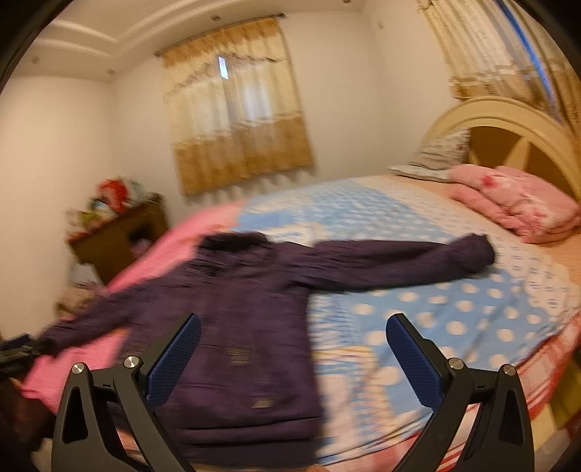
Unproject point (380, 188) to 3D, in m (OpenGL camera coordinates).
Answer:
(0.484, 0.323, -1.076)

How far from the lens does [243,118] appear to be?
2.010 meters

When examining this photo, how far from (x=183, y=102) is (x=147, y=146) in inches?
26.62

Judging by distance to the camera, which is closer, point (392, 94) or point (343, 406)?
point (343, 406)

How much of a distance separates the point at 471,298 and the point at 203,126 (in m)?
2.537

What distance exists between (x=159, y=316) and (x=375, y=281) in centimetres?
43.7

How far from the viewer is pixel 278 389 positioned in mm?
227

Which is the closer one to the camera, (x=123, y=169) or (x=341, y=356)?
(x=341, y=356)

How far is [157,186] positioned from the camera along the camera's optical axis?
7.251 ft

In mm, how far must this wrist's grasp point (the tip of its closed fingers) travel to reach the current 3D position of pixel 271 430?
168

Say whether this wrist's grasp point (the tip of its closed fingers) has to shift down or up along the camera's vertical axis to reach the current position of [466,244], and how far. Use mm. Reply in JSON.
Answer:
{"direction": "up", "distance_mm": 44}

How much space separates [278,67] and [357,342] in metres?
2.595

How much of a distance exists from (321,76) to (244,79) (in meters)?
0.840

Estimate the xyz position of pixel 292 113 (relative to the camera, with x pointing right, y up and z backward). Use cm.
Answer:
(3.4, 143.4, -203.3)

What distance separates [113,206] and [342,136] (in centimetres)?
256.4

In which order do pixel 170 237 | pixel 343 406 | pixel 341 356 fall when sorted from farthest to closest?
pixel 170 237
pixel 341 356
pixel 343 406

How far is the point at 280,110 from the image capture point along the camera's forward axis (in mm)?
2012

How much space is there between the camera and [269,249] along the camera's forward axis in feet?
1.829

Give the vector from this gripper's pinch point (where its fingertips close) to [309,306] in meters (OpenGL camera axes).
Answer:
(0.035, -0.070, -0.266)

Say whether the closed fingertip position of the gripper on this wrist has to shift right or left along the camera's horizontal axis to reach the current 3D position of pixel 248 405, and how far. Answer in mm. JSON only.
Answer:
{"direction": "left", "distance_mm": 48}

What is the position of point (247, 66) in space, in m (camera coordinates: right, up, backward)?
(-0.451, 1.985, -1.765)

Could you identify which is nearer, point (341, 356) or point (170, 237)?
point (341, 356)

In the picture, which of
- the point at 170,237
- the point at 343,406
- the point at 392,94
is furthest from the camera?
the point at 392,94

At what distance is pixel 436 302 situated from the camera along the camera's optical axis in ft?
1.032

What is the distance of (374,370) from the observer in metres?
0.245

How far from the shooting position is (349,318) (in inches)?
13.65

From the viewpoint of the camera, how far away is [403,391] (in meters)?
0.202
